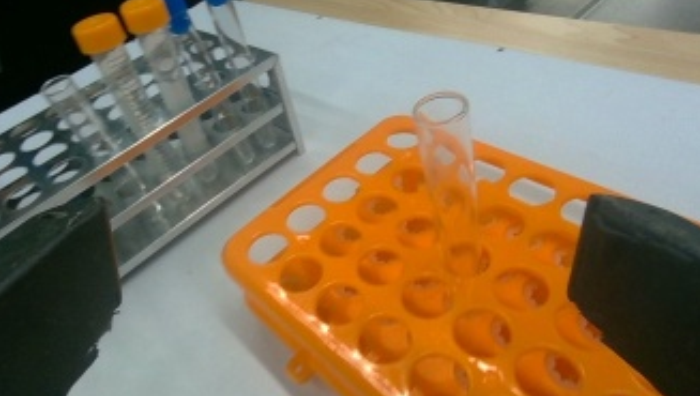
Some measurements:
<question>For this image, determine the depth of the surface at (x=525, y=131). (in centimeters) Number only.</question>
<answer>30</answer>
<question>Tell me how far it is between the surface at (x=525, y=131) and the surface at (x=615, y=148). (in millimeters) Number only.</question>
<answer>49</answer>
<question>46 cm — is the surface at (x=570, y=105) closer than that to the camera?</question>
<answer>yes</answer>
